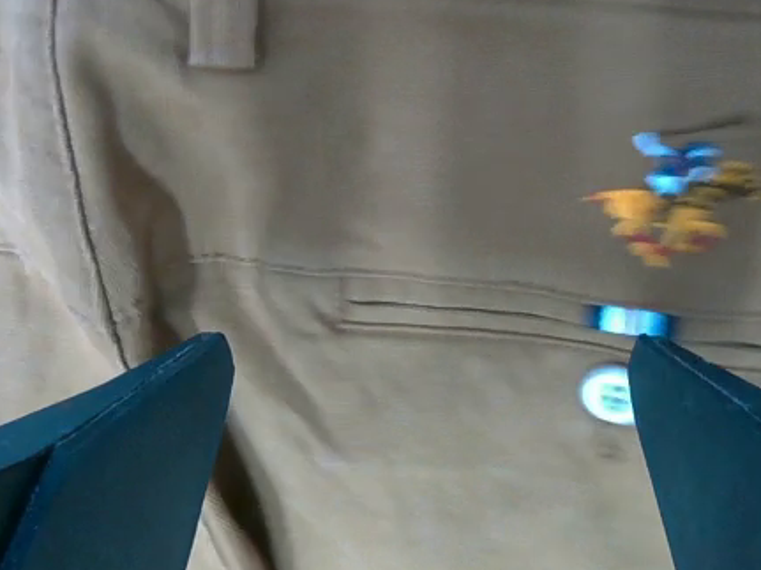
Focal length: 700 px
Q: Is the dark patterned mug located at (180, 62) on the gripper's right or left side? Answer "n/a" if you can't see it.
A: n/a
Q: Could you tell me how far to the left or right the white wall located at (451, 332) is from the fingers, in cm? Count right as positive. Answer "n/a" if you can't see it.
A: n/a
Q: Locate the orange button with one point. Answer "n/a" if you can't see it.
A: n/a
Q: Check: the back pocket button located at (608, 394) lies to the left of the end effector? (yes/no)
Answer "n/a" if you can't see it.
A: no
